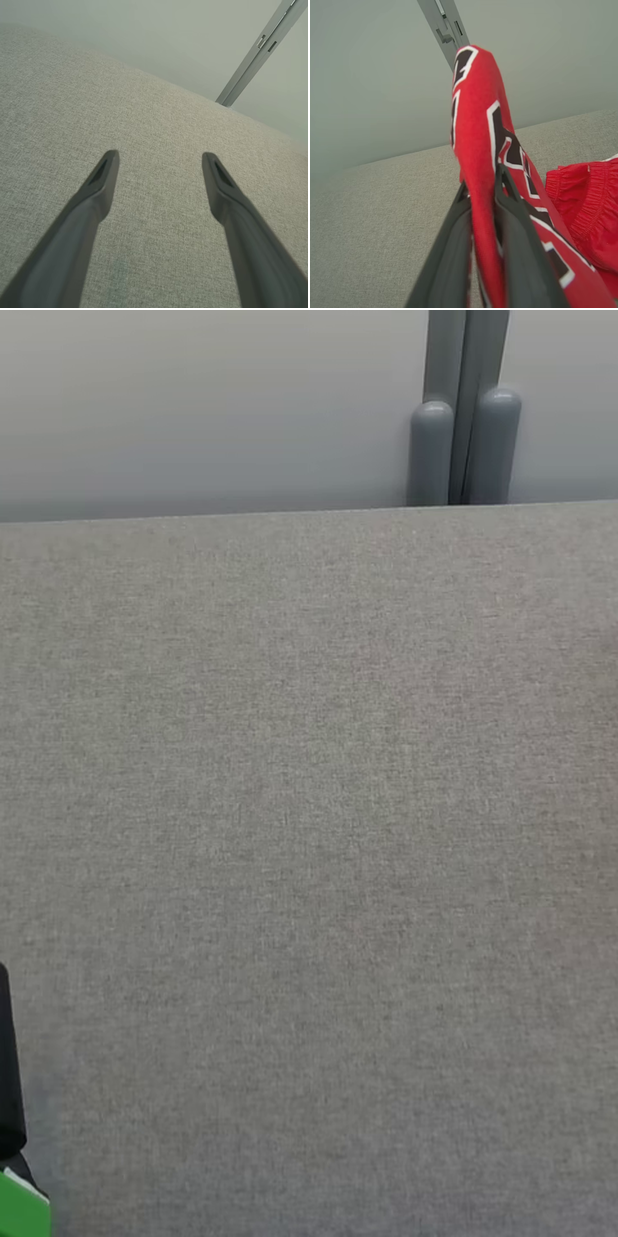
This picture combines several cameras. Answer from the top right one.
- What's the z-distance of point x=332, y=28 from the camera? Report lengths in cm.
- 46.8 centimetres
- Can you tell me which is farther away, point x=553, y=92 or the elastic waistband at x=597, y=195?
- point x=553, y=92
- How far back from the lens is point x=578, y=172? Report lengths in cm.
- 23.8 centimetres
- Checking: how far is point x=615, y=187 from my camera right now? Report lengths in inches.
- 7.3 inches
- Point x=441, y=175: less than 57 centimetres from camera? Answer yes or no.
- yes
